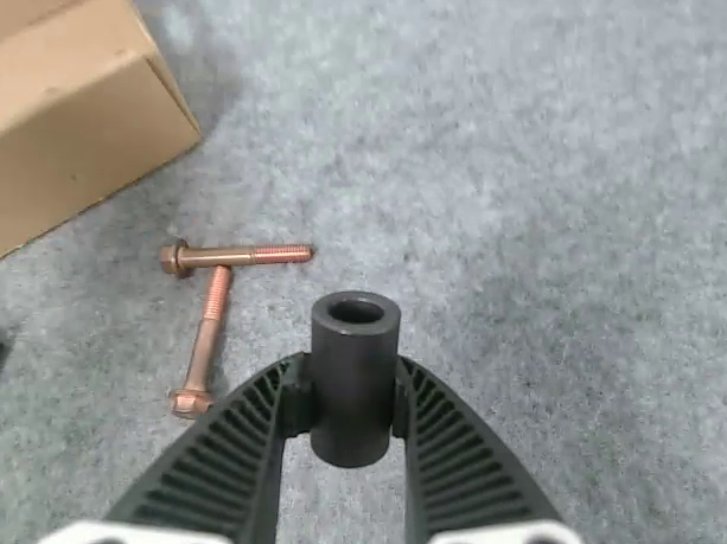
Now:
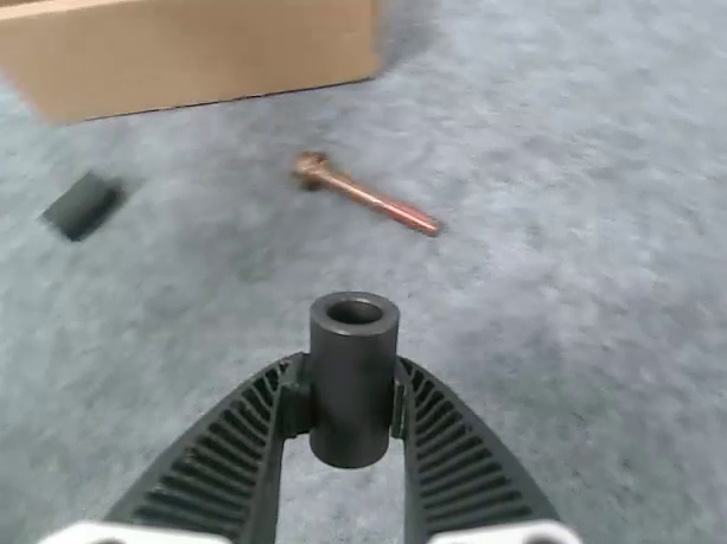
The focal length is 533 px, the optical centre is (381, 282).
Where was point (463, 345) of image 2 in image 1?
hidden
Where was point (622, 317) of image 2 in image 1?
[483, 261]
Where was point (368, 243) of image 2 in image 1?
[244, 290]
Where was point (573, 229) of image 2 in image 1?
[417, 203]
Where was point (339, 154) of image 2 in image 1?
[194, 224]
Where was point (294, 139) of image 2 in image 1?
[147, 226]
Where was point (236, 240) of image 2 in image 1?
[125, 338]
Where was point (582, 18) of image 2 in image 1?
[362, 20]
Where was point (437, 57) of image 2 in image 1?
[251, 101]
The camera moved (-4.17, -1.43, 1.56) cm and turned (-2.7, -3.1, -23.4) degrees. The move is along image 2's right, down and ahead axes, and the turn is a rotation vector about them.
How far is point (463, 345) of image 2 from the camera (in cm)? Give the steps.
Match in image 1: hidden, so can't triangulate
Estimated depth ≈ 23.6 cm
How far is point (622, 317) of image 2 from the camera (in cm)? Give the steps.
Match in image 1: (483, 261)
Lens distortion: small
With the camera's turn undone = (483, 261) rotated by (2.7, 3.1, 23.4) degrees = (518, 285)
Disparity in x = 518 − 622 = -104 px
Pixels from centre = 518 − 381 = 137 px
Depth = (focal length × move right − pixels from centre × move ahead) ÷ disparity = (533 × (-4.17) − 137 × 1.56) ÷ (-104) = (-2222.61 − 213.72) ÷ (-104) = -2436.33 ÷ (-104) = 23.4 cm
